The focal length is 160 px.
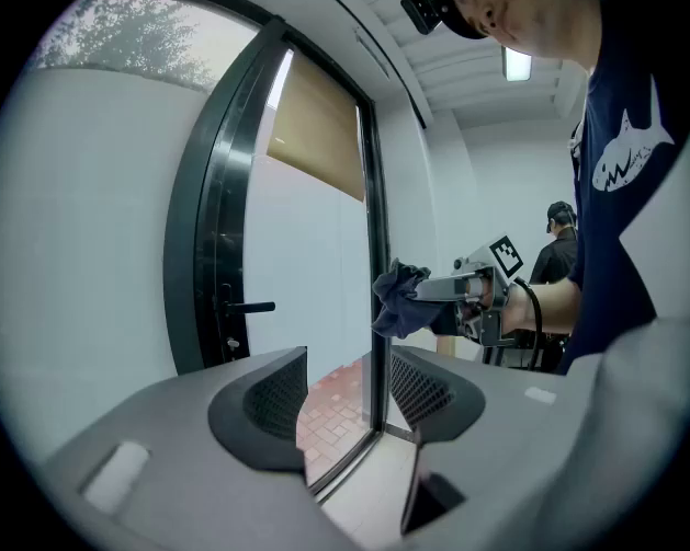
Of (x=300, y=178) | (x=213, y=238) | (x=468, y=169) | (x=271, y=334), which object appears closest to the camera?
(x=213, y=238)

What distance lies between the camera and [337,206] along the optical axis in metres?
0.71

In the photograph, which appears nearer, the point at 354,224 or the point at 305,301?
the point at 305,301

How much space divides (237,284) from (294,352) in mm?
381

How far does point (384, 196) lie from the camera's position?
0.97 m

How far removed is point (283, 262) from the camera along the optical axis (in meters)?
0.51

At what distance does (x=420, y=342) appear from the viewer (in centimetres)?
90.3

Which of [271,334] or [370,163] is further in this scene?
[370,163]

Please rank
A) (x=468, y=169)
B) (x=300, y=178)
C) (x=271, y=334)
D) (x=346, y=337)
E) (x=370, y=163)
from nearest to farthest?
1. (x=271, y=334)
2. (x=300, y=178)
3. (x=346, y=337)
4. (x=370, y=163)
5. (x=468, y=169)

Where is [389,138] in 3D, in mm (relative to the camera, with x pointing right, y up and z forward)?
(309, 940, 918)

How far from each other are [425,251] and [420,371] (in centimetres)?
93.4

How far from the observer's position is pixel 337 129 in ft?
2.25

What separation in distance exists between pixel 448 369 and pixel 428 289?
16.8 centimetres

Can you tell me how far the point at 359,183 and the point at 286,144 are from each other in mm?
467

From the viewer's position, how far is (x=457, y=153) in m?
1.09

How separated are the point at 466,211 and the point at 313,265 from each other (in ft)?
4.35

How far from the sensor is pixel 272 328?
1.530 feet

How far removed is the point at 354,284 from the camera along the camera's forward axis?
2.680 ft

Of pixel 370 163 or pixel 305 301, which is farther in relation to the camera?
pixel 370 163

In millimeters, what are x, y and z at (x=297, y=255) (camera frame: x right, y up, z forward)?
(-160, 67, 548)

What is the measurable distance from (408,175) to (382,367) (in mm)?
1252

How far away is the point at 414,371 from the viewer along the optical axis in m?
0.07

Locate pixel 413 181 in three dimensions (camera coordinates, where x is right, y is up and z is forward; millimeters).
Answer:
(413, 572, 881)
